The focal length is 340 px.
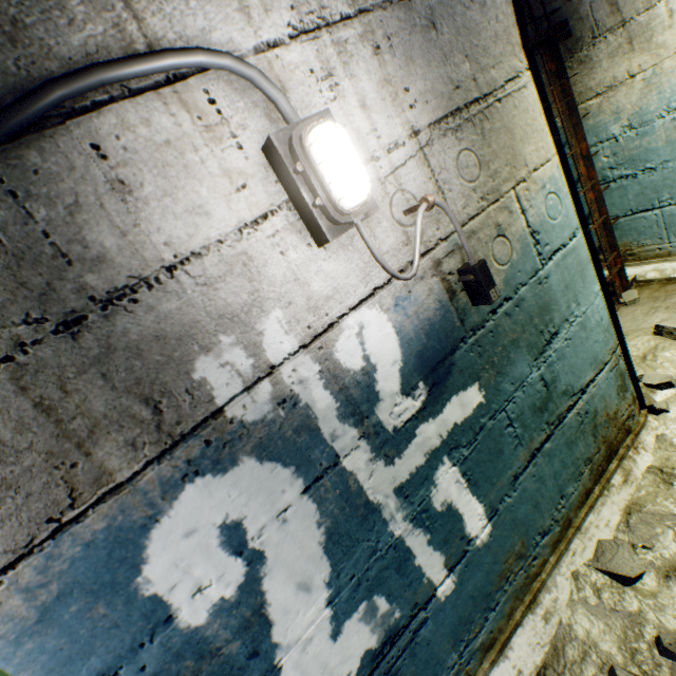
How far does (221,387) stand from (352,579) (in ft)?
2.34

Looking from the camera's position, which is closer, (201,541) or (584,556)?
(201,541)

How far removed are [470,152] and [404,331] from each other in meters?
0.68

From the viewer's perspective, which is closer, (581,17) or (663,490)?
(663,490)

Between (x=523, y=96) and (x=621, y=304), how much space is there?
2419 mm

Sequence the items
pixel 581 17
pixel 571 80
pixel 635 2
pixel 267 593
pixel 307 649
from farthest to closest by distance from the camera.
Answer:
pixel 571 80 > pixel 581 17 > pixel 635 2 > pixel 307 649 > pixel 267 593

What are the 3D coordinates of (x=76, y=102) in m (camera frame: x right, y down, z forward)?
(-0.51, -0.46, 0.66)

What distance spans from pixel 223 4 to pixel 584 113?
313cm

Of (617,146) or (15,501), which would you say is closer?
(15,501)

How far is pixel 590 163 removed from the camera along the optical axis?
2.60m

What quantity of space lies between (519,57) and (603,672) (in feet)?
7.40

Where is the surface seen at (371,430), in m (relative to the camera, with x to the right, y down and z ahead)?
(0.10, 0.28, 1.03)

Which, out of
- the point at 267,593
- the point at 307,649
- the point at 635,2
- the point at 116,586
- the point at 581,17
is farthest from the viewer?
the point at 581,17

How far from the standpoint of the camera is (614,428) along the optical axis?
1676 millimetres

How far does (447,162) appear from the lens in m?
1.12

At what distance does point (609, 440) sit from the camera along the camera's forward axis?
1.66m

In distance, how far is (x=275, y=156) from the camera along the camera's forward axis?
80 centimetres

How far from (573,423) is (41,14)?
207 centimetres

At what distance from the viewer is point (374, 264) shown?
1011mm

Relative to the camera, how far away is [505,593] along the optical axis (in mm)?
1341

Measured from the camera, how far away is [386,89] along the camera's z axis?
3.29ft

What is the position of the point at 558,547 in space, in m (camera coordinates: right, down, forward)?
(0.97, 0.92, 1.48)

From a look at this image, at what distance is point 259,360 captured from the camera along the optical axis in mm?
865
